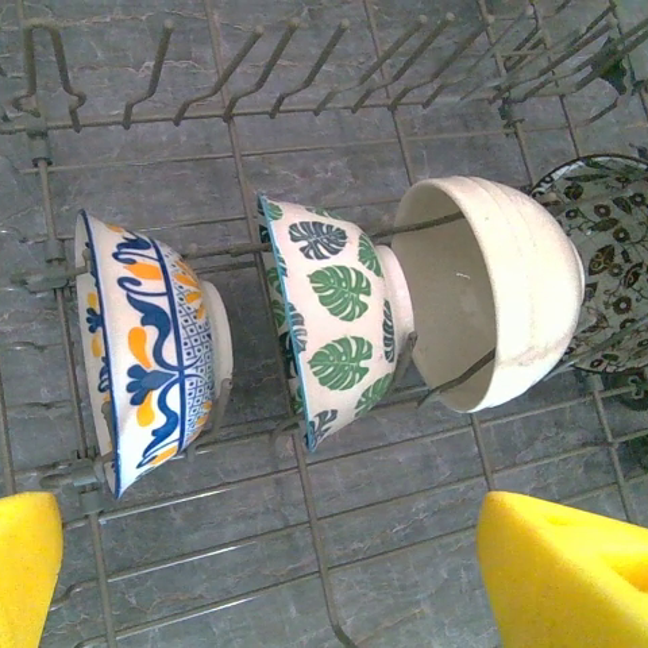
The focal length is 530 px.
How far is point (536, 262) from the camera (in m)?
0.214
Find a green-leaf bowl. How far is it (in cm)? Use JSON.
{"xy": [338, 317], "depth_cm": 20.0}
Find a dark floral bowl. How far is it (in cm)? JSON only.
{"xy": [628, 257], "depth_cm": 31.1}
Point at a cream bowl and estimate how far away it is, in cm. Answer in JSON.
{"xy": [500, 290], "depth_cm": 20.8}
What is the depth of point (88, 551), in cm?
28.2
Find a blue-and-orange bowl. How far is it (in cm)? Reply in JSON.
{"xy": [149, 354], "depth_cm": 18.5}
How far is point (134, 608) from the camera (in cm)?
28.1
